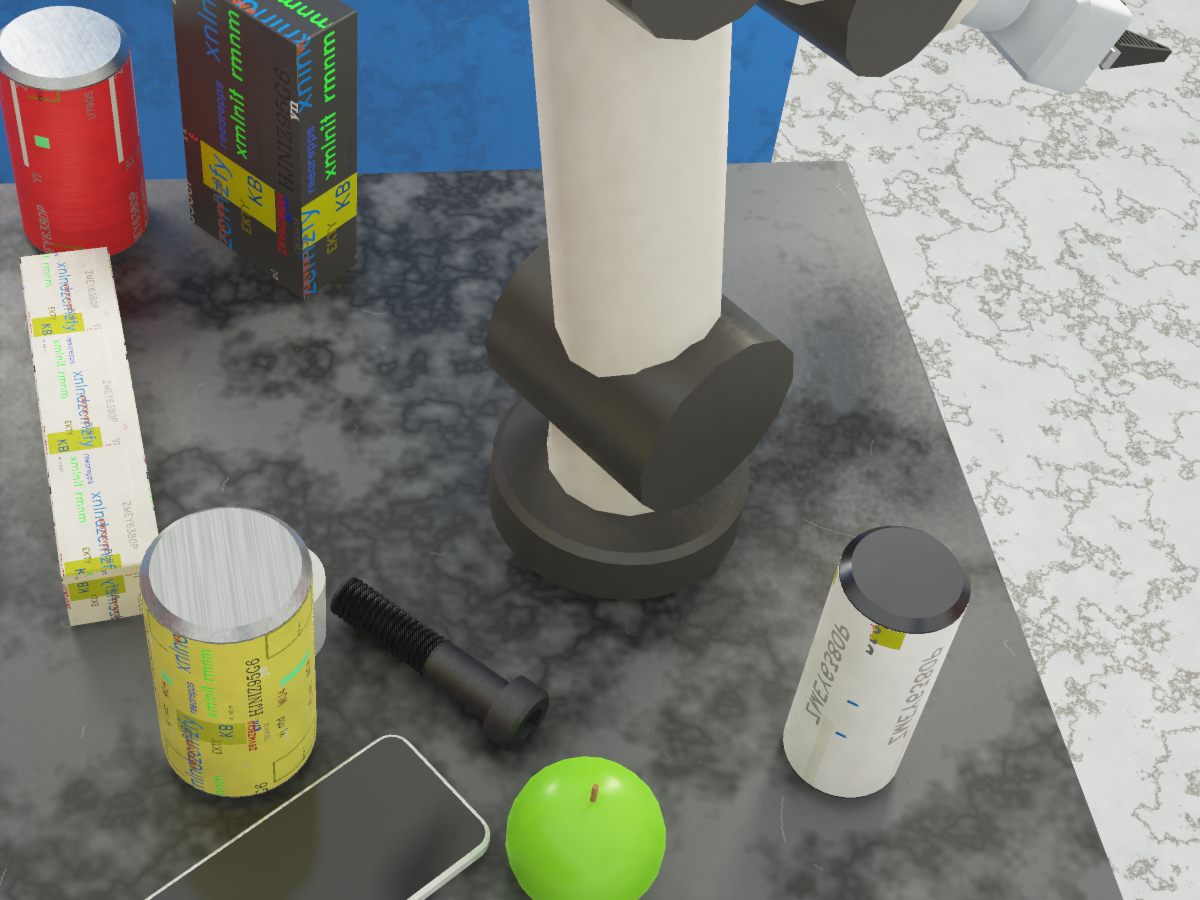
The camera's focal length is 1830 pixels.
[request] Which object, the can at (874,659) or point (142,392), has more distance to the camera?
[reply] Point (142,392)
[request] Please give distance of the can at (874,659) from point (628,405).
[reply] 15 cm
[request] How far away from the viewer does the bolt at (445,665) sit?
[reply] 81 cm
